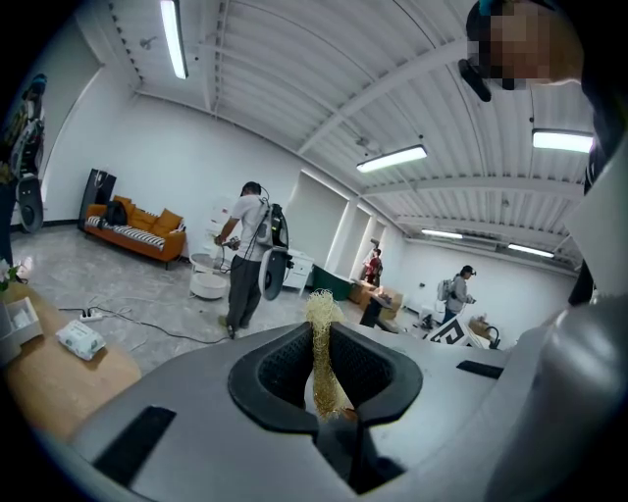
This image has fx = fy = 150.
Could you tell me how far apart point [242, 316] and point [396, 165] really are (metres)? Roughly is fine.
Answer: The distance separating point [242, 316] and point [396, 165] is roughly 3.2 meters.
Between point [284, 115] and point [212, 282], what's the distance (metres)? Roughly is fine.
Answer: Point [212, 282] lies at a distance from point [284, 115] of about 2.7 meters.
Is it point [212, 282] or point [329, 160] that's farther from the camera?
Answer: Depth comparison of point [212, 282] and point [329, 160]: the farther is point [329, 160].
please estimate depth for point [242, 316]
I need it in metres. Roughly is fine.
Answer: The camera is separated from point [242, 316] by 1.3 meters.
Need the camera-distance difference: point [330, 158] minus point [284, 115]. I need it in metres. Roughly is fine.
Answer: The distance from the camera to point [330, 158] minus the distance to point [284, 115] comes out to 0.9 meters.
